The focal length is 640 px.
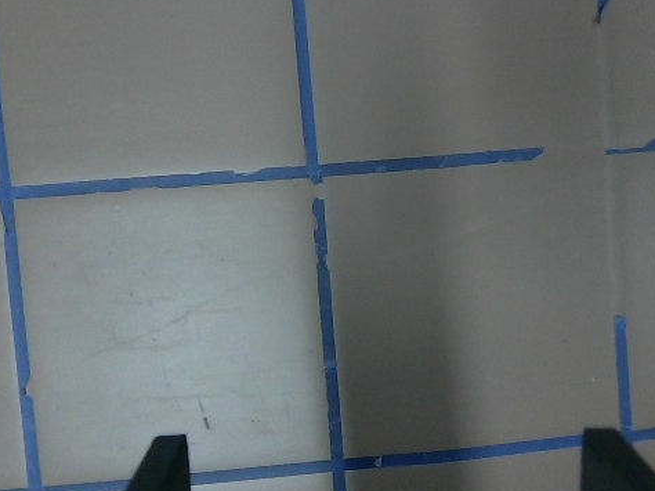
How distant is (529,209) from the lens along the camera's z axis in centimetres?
51.9

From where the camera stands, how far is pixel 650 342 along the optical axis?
53.5 cm

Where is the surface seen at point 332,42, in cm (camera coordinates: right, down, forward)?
(0.4, -16.0, 49.9)

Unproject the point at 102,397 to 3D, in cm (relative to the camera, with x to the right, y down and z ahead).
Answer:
(-17.9, 12.1, 51.7)

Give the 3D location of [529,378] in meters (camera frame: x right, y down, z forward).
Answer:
(0.167, 0.109, 0.533)

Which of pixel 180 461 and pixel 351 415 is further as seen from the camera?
pixel 351 415

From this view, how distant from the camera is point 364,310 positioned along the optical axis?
1.708 feet

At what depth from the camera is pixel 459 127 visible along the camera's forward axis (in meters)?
0.510

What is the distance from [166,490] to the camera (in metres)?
0.129

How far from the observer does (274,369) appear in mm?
522

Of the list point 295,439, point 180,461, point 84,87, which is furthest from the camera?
point 295,439

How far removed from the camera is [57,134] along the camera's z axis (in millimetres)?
496

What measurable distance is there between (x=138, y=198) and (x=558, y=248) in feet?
1.116

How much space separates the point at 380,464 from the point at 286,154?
263 mm

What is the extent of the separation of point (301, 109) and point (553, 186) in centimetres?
21.3

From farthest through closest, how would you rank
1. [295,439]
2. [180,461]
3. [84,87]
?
1. [295,439]
2. [84,87]
3. [180,461]

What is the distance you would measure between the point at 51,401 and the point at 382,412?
0.264 m

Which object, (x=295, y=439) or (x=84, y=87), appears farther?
(x=295, y=439)

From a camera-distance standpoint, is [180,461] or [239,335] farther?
[239,335]

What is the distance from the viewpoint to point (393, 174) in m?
0.511

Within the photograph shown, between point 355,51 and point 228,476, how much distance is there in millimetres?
356

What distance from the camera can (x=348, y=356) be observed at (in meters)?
0.524

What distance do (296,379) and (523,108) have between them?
285 millimetres
